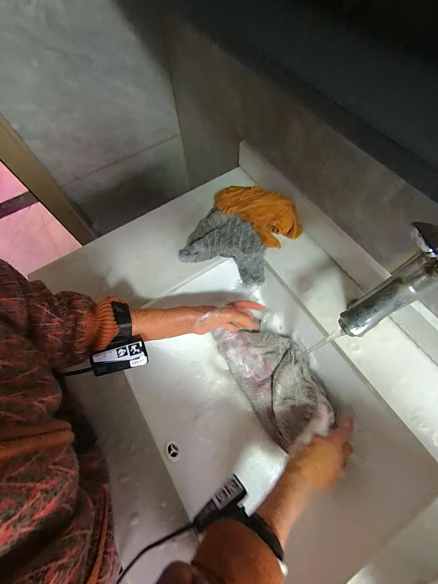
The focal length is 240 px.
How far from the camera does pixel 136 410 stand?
1.145 feet

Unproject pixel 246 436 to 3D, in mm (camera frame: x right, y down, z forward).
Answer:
(49, 259, 428)

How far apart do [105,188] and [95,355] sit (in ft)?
2.072

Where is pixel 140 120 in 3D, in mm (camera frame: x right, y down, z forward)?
(-221, -482, 669)

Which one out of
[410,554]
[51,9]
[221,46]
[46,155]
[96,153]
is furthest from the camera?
[96,153]

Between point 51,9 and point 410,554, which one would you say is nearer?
point 410,554

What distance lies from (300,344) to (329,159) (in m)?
0.321

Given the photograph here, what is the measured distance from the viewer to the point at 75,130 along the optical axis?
0.599 meters

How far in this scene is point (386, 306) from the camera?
0.828 feet

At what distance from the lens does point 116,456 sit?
1.064 feet

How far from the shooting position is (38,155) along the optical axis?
1.923 ft

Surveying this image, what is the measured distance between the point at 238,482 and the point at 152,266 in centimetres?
35.7

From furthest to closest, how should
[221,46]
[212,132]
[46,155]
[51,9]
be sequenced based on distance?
1. [212,132]
2. [46,155]
3. [51,9]
4. [221,46]

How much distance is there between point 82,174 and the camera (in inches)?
26.48

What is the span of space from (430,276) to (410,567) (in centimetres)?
32.4

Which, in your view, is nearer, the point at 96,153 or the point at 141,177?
the point at 96,153

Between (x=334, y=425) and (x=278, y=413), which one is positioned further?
(x=278, y=413)

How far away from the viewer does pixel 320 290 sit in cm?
40.6

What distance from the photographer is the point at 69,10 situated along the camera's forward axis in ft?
1.412

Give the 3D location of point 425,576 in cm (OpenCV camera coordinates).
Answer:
(22.6, 31.2, 26.1)

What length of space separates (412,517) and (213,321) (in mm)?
346

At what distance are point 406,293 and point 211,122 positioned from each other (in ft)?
2.336

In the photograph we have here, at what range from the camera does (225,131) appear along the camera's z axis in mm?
711
